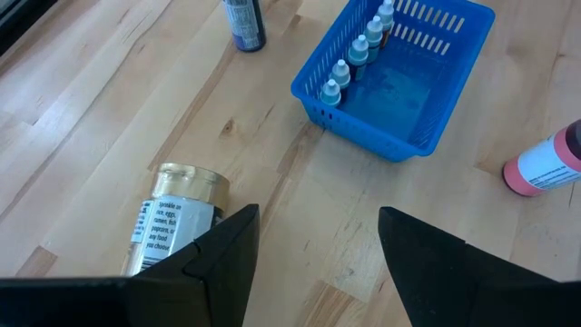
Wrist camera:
(1) left or right of the jaws: the blue bottle @ (239, 14)
Solution: left
(2) Please say distance from gripper finger tip until the gold-lidded tin @ (182, 212). [millimeters] Digits only.
Solution: 118
(3) gripper pushed 430mm where it points... still short of the blue bottle @ (239, 14)?
Solution: no
